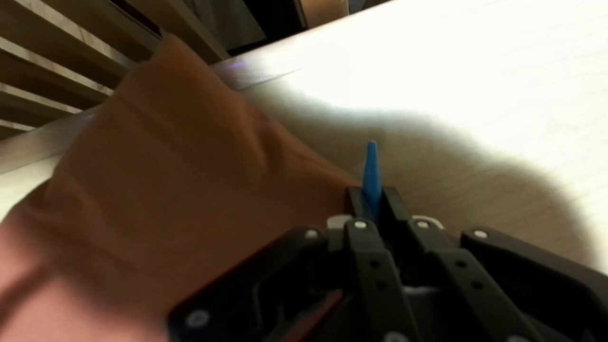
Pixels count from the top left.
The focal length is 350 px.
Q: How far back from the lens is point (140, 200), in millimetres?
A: Looks like 187 millimetres.
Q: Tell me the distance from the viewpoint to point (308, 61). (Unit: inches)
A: Point (308, 61) sits about 8.4 inches away.
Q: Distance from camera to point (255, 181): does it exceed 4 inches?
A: yes
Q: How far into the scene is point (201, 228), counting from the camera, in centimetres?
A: Estimated at 18.8 centimetres.
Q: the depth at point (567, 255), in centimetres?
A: 20.4 centimetres.
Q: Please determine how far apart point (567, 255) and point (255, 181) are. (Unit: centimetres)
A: It comes to 18.6 centimetres.
